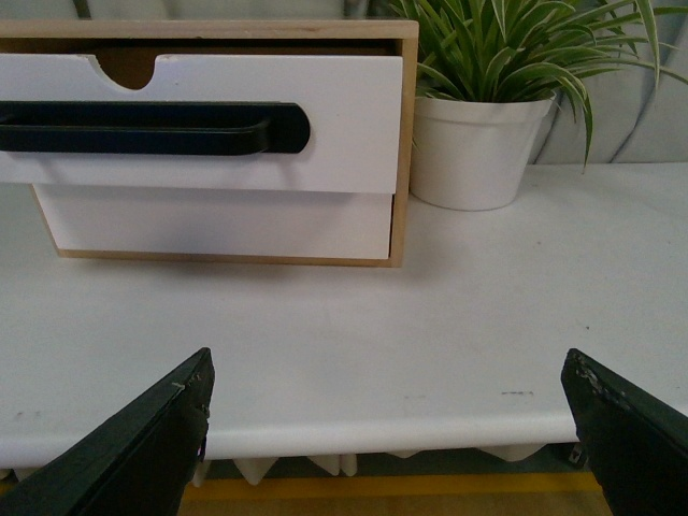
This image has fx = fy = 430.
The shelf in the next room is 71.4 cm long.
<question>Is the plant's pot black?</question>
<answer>No, the plant's pot is white.</answer>
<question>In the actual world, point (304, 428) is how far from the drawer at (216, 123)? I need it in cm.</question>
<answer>18.9 cm</answer>
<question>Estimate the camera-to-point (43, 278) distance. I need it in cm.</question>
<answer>40.1 cm</answer>
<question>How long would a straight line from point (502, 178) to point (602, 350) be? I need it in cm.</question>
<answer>25.2 cm</answer>
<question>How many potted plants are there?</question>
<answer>One potted plant</answer>
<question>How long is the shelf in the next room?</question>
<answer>The shelf in the next room is 71.4 cm long.</answer>
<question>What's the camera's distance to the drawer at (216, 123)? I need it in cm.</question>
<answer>24.7 cm</answer>
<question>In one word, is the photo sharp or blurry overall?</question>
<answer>Sharp</answer>
